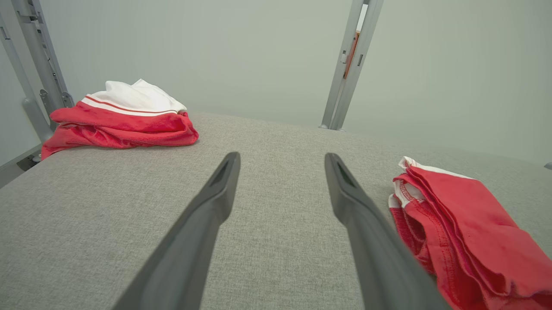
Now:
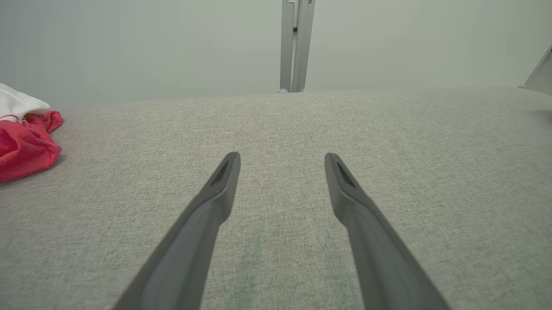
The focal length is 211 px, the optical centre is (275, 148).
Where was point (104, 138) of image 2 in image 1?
[218, 135]
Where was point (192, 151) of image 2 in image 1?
[271, 153]
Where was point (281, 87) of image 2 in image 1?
[322, 123]
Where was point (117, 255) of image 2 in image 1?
[238, 192]
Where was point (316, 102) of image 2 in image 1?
[350, 140]
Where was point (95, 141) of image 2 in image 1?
[213, 135]
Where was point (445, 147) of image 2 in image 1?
hidden
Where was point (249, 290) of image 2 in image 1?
[302, 221]
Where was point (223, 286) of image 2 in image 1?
[290, 216]
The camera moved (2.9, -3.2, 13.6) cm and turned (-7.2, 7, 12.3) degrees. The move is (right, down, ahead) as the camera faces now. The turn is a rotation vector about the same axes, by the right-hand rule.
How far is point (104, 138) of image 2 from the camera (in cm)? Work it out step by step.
Match in image 1: (218, 135)
Lens distortion: small
Corrected for the turn = (218, 135) rotated by (7.2, -7, -12.3) degrees = (184, 123)
Shift in x = 184 - 104 = 80 px
Pixels from centre = 184 - 275 = -91 px
Depth = (focal length · move right - pixels from centre · move ahead) / shift = (211 · 2.9 - (-91) · 13.6) / 80 = (611.9 - (-1237.6)) / 80 = 1849.5 / 80 = 23.1 cm
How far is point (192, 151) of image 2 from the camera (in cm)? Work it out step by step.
Match in image 1: (271, 153)
Lens distortion: small
Corrected for the turn = (271, 153) rotated by (7.2, -7, -12.3) degrees = (243, 130)
Shift in x = 243 - 192 = 51 px
Pixels from centre = 243 - 275 = -32 px
Depth = (focal length · move right - pixels from centre · move ahead) / shift = (211 · 2.9 - (-32) · 13.6) / 51 = (611.9 - (-435.2)) / 51 = 1047.1 / 51 = 20.5 cm
